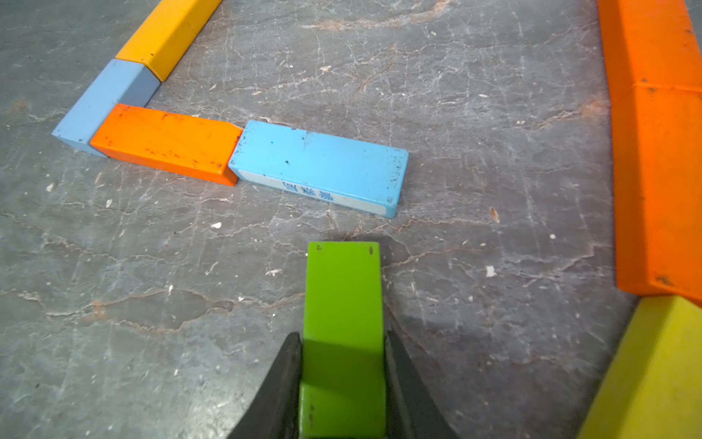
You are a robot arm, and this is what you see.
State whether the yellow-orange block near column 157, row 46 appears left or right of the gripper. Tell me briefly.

My answer: left.

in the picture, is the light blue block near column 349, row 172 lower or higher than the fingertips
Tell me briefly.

The light blue block near column 349, row 172 is higher in the picture.

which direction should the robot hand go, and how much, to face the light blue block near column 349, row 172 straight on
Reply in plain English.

1 millimeter right and 52 millimeters up to line up with the light blue block near column 349, row 172.

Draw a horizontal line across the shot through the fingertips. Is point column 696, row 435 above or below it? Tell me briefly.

In the shot, point column 696, row 435 is below the fingertips.

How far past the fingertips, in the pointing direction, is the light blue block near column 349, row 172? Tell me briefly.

About 49 millimeters.

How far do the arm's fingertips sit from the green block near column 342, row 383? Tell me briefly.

Around 12 millimeters, I'd say.

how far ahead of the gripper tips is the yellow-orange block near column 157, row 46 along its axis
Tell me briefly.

131 millimeters ahead.

